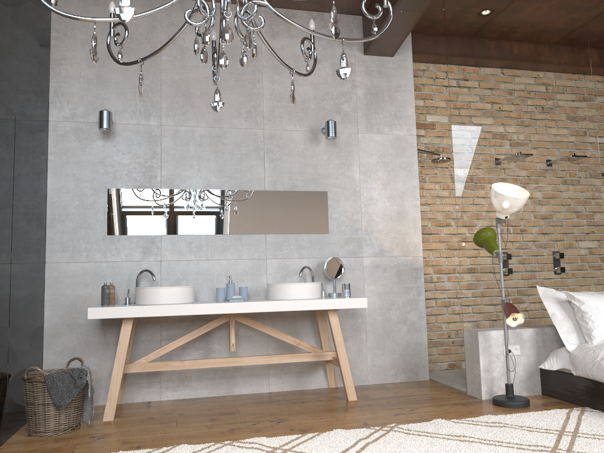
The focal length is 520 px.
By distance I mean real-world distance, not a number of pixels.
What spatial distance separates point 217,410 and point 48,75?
293 cm

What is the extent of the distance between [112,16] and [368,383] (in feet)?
11.3

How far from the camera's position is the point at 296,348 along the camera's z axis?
4420mm

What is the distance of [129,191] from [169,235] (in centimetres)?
48

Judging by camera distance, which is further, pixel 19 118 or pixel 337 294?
pixel 337 294

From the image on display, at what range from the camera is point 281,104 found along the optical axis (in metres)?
4.63

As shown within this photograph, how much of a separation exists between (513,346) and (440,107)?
8.65 feet

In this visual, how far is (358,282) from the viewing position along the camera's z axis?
461 cm

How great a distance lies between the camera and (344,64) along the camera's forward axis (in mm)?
2290

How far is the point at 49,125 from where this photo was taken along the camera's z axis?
13.7ft

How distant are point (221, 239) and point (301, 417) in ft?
5.27

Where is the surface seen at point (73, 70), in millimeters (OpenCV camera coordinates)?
(-1859, -1269, 4253)

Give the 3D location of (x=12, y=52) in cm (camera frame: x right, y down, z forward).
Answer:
(-181, -109, 328)

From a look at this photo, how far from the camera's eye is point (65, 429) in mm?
3254

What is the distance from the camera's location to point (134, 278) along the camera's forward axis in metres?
4.18

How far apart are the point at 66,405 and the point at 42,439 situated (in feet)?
0.72

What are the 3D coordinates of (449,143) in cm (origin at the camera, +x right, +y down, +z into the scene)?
(154, -87, 544)

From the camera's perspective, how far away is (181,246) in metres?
4.30

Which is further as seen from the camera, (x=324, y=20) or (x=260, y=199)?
(x=324, y=20)

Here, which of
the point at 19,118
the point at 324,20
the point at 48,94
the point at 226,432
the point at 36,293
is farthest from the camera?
the point at 324,20

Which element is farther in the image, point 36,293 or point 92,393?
point 36,293

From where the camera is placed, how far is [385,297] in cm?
465

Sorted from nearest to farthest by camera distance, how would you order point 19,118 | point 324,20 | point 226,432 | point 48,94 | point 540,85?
1. point 226,432
2. point 19,118
3. point 48,94
4. point 540,85
5. point 324,20
